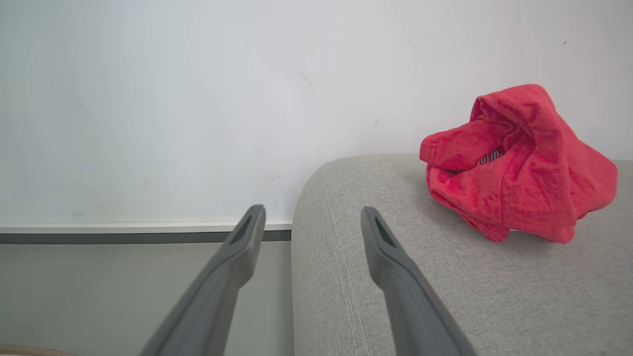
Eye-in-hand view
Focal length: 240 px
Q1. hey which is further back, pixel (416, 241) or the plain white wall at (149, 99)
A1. the plain white wall at (149, 99)

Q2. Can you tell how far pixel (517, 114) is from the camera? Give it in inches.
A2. roughly 7.6 inches

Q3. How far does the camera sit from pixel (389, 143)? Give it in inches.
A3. roughly 21.7 inches

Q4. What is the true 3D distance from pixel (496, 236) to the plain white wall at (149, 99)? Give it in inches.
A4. roughly 22.7 inches

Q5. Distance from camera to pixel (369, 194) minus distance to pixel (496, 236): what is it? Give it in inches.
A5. roughly 3.5 inches

